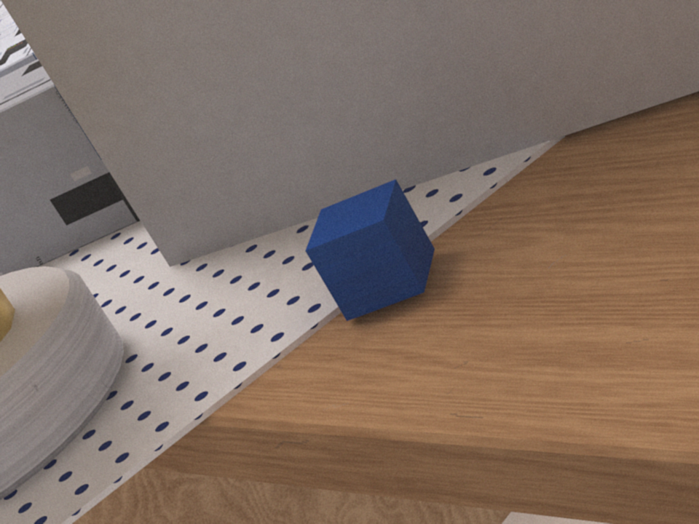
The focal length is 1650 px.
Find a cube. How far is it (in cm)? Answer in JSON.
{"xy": [370, 250], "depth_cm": 52.5}
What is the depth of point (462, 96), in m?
0.585
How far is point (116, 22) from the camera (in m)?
0.610
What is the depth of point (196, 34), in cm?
60.3
